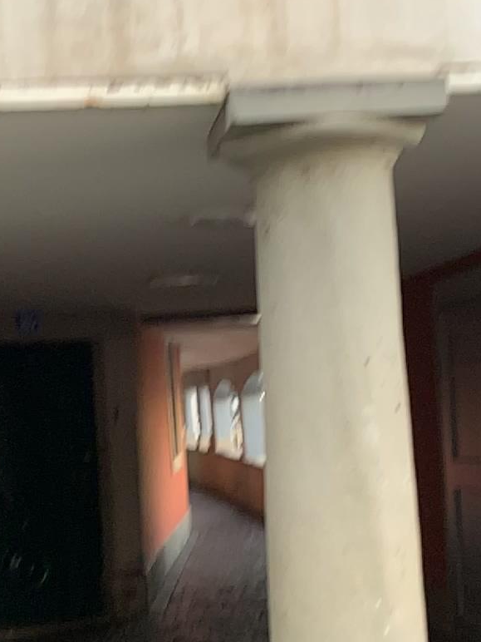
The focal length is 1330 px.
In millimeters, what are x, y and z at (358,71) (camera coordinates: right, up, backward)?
(270, 567, -3151)

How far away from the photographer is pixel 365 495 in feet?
10.3

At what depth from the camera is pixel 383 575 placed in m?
3.15

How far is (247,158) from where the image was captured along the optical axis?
3.31 metres

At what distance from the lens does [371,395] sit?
3176 millimetres

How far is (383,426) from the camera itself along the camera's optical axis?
3.21 metres

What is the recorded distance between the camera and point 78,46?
3.11m

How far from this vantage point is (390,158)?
3.32 meters

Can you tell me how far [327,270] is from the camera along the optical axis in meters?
3.17

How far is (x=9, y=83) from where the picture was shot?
308 centimetres
